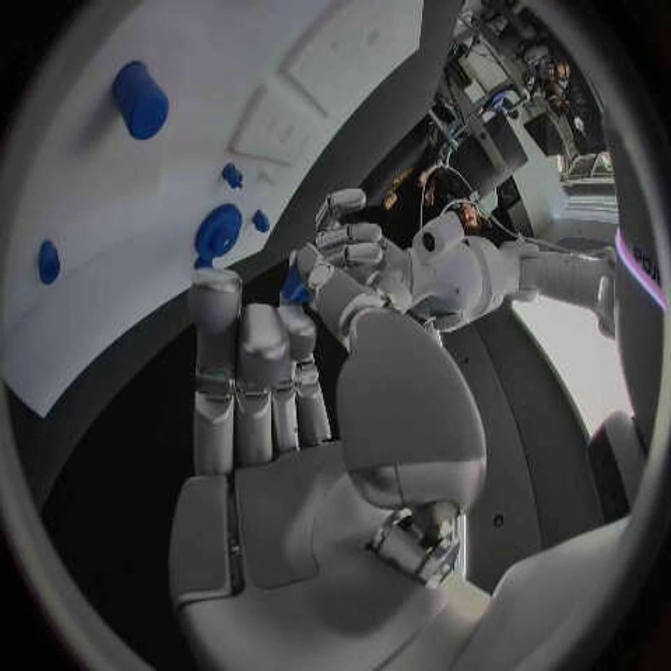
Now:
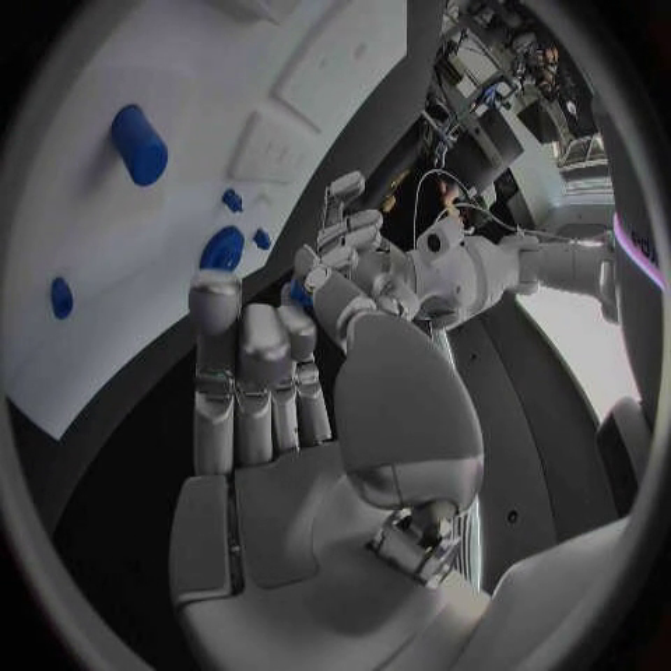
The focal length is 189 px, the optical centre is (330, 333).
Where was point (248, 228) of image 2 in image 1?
[247, 208]
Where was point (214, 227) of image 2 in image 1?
[212, 202]
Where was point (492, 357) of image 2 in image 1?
[485, 361]
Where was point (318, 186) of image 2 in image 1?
[320, 173]
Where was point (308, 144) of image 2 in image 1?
[314, 127]
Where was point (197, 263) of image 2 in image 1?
[193, 238]
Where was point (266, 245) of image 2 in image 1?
[264, 228]
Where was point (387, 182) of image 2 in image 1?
[390, 178]
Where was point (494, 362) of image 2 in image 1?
[486, 367]
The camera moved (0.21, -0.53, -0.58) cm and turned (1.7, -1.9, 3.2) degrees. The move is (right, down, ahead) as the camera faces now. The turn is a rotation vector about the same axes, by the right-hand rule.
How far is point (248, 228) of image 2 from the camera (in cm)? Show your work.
Same point in image 1: (247, 208)
Lens distortion: too large to triangulate
Depth ≈ 21.9 cm
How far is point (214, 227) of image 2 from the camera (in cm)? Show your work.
Same point in image 1: (212, 202)
Lens distortion: too large to triangulate
Depth ≈ 16.0 cm
